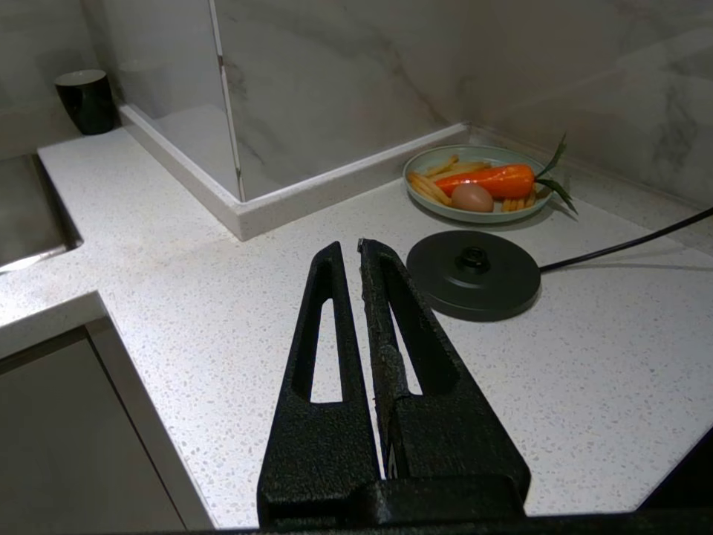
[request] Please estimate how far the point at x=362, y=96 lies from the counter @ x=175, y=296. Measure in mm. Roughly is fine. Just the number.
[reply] 338
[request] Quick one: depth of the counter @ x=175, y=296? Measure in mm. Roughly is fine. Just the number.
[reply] 500
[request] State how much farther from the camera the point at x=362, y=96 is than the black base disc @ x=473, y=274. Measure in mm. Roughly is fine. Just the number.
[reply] 107
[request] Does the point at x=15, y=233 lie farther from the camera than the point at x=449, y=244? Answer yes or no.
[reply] yes
